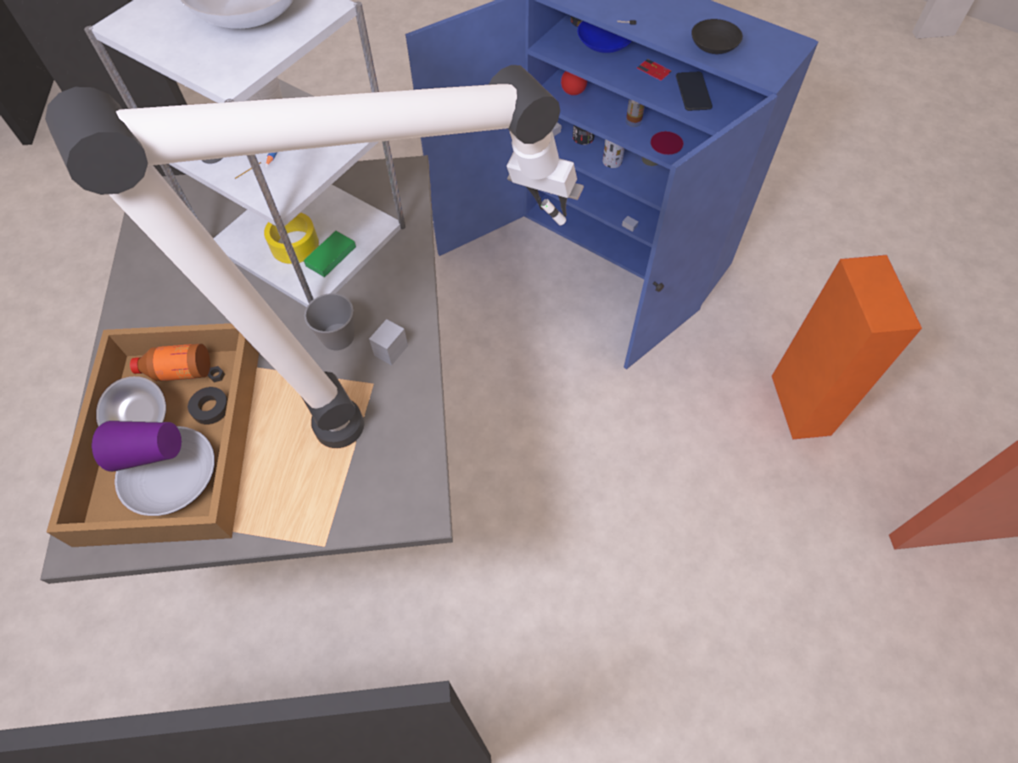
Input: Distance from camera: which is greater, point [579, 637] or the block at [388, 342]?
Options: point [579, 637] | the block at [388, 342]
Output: point [579, 637]
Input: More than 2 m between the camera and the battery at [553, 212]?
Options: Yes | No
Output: No
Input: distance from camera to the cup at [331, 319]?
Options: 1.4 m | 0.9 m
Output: 1.4 m
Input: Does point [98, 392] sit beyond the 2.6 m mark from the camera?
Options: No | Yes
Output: No
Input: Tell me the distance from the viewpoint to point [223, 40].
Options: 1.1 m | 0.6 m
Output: 1.1 m
